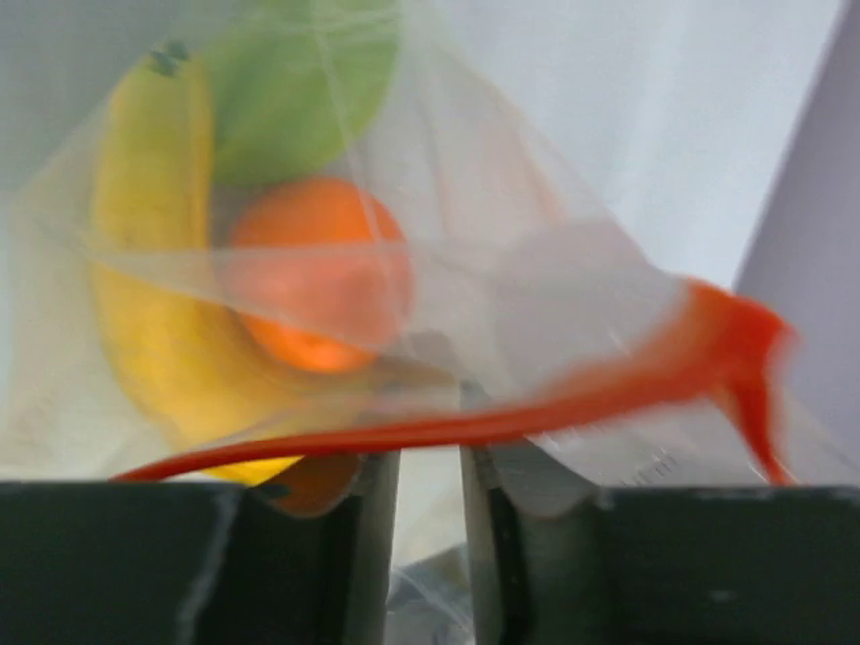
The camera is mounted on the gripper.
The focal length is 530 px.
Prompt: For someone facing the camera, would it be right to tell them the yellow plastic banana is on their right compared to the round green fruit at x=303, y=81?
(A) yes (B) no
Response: A

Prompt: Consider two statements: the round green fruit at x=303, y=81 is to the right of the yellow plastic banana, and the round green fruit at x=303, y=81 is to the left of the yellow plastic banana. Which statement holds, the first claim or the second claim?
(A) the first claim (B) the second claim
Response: A

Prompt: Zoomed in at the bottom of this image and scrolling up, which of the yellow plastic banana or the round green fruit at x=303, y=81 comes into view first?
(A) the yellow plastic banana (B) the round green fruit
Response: A

